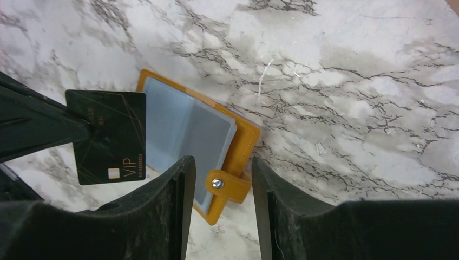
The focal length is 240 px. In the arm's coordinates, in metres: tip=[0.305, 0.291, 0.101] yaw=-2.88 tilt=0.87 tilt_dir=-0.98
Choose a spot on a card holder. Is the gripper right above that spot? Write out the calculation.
Card holder: pixel (240, 142)
Where the gripper would land: (248, 149)
Offset right in the image ≈ -0.008 m
Offset up in the image ≈ 0.005 m
Image right, in the arm's axes = (cos(yaw), sin(yaw)) = (cos(-2.88), sin(-2.88)) = (-0.966, -0.259)
Image up, in the arm's axes = (-sin(yaw), cos(yaw)) = (0.259, -0.966)
Move = offset right · image right + offset up · image up = -0.008 · (-0.966, -0.259) + 0.005 · (0.259, -0.966) = (0.009, -0.003) m
Goal = tip + move = (0.305, 0.291) + (0.009, -0.003) = (0.314, 0.288) m
Length of the move = √(0.009² + (-0.003)²) = 0.009 m
Lined up (within 0.02 m)? 0.009 < 0.02, so yes
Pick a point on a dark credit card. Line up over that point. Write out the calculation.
Dark credit card: pixel (109, 154)
Where the gripper would land: (248, 149)
Offset right in the image ≈ -0.103 m
Offset up in the image ≈ -0.001 m
Image right, in the arm's axes = (cos(yaw), sin(yaw)) = (cos(-2.88), sin(-2.88)) = (-0.966, -0.259)
Image up, in the arm's axes = (-sin(yaw), cos(yaw)) = (0.259, -0.966)
Move = offset right · image right + offset up · image up = -0.103 · (-0.966, -0.259) + (-0.001) · (0.259, -0.966) = (0.099, 0.028) m
Goal = tip + move = (0.305, 0.291) + (0.099, 0.028) = (0.404, 0.319) m
Length of the move = √(0.099² + 0.028²) = 0.103 m
Already lined up (within 0.02 m)? 0.103 ≥ 0.02, so no
